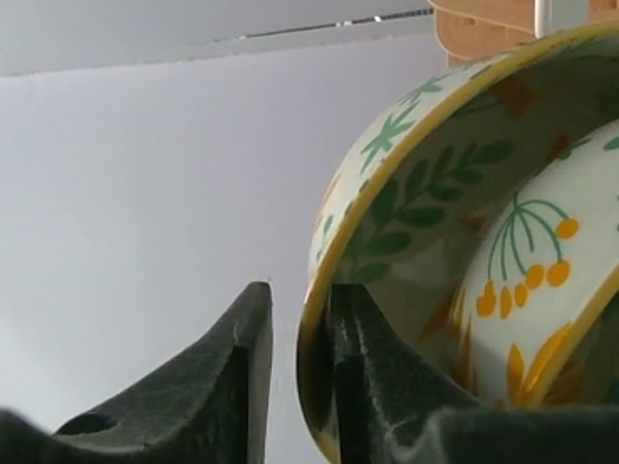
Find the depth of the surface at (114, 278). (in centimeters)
72.6 centimeters

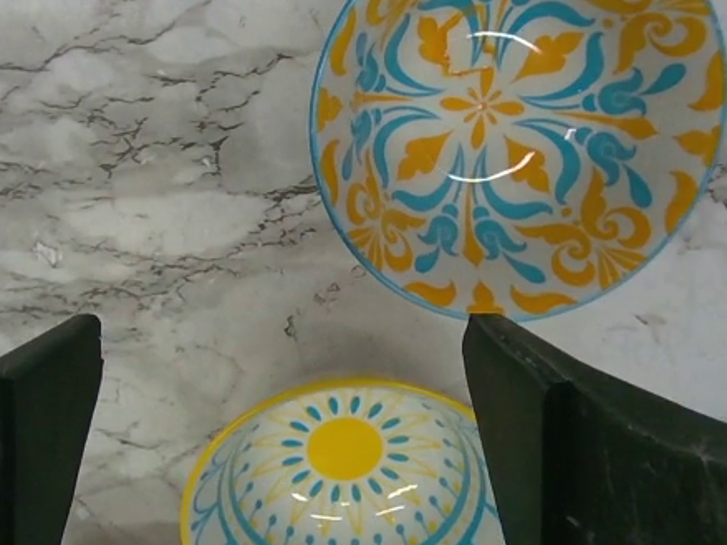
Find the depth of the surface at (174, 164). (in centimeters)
23.6 centimeters

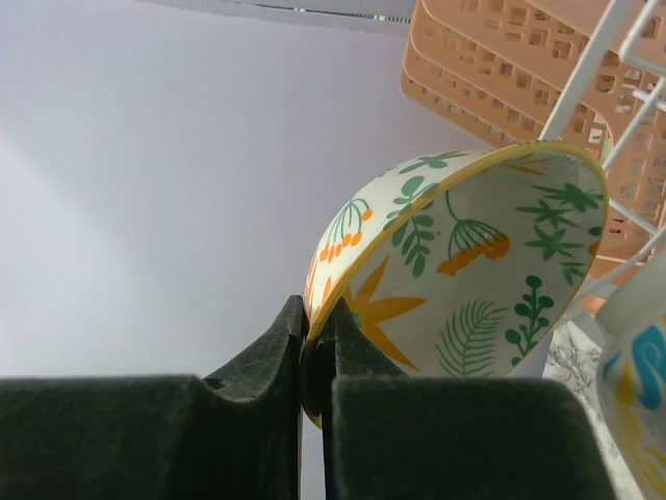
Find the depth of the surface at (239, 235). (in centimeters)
62.5 centimeters

